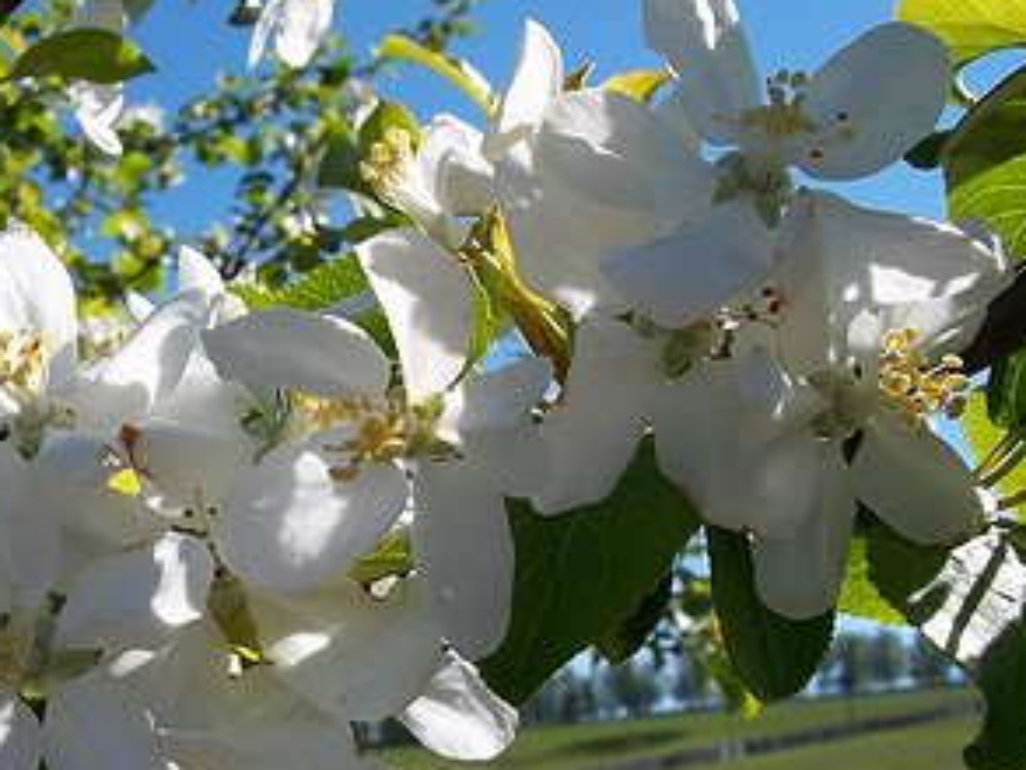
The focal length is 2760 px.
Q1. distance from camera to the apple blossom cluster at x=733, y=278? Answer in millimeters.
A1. It's about 391 mm away.

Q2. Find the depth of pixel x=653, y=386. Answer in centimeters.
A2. I'd estimate 40.6 cm.

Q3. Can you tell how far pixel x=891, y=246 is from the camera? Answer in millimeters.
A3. 402 mm or so.

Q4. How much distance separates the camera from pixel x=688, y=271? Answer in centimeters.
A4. Its depth is about 39.0 cm.

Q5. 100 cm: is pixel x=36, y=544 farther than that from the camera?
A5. No.

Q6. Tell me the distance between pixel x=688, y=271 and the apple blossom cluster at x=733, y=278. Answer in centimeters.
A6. Close to 0.7 cm.

